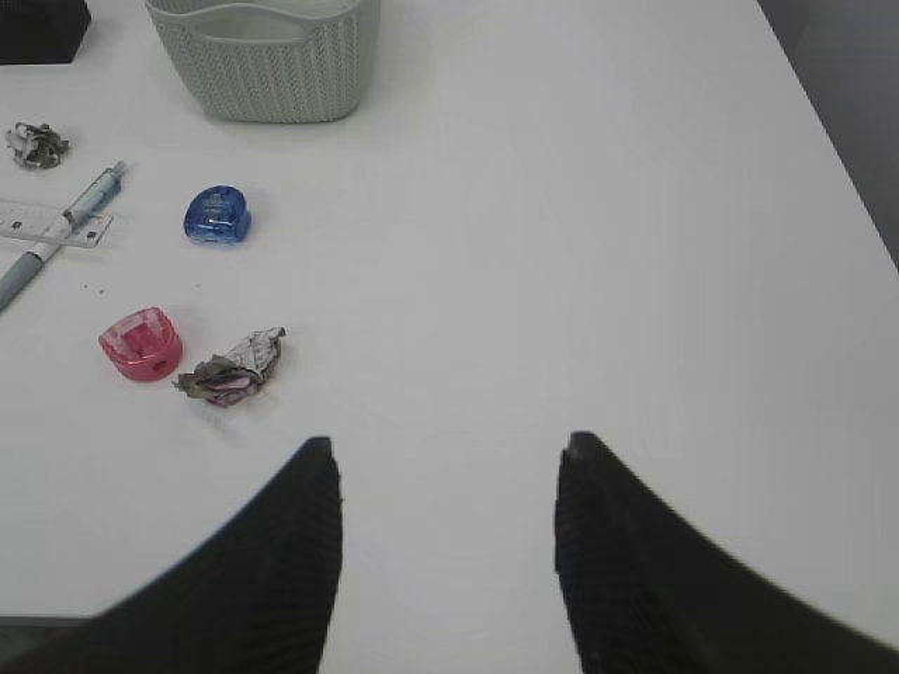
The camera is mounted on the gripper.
At what distance from the camera does the paper ball at (x=232, y=372) appear? Tell me briefly.
Answer: Looks like 36.8 centimeters.
Which one is farther, camera-wise: the basket at (x=267, y=63) or the pink sharpener at (x=142, y=346)? Tell me briefly.
Answer: That's the basket.
For my lab report, what is the width of the blue sharpener at (x=217, y=214)? Tell me briefly.
Answer: About 3.9 centimeters across.
